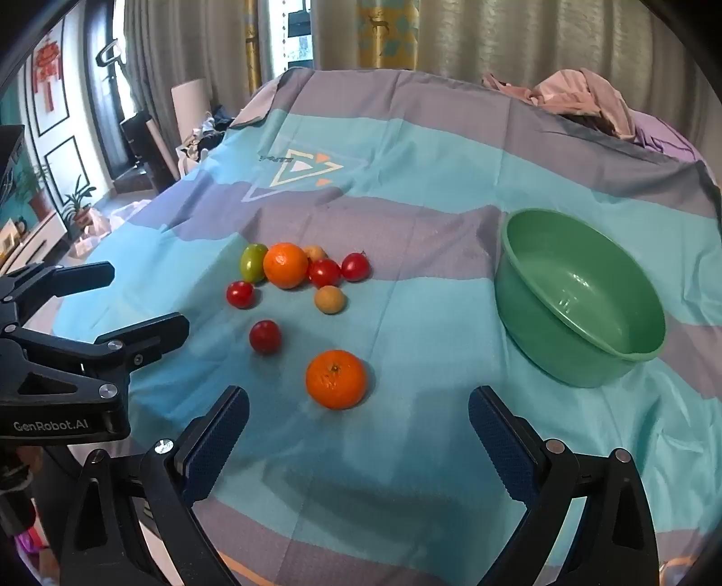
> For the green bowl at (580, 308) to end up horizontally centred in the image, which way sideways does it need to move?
left
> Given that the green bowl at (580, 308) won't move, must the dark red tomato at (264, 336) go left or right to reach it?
right
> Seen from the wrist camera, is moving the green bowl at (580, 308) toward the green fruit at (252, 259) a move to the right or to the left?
left
